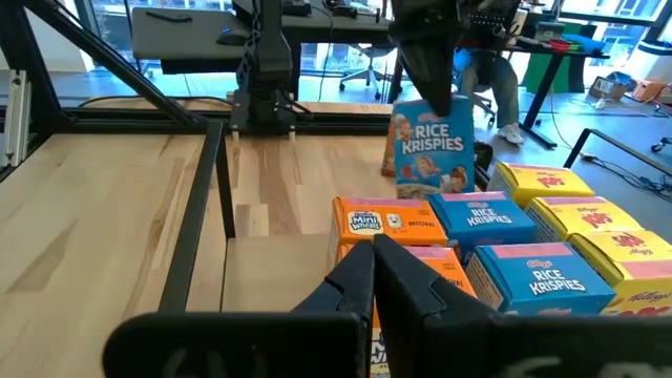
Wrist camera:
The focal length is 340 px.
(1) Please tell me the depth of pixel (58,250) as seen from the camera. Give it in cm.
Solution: about 38.7 cm
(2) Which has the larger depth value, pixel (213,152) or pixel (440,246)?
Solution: pixel (213,152)
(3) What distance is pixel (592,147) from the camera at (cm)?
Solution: about 312.2 cm
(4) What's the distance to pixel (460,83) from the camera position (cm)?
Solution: about 321.4 cm
